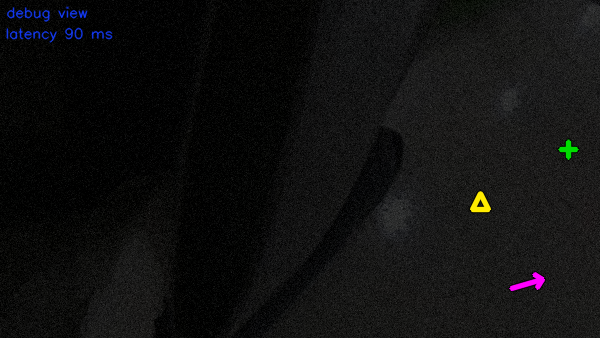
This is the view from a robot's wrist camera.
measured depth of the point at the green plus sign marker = 16.2 inches
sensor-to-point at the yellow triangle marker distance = 14.9 inches
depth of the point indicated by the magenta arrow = 14.0 inches
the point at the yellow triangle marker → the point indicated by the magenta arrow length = 2.2 inches
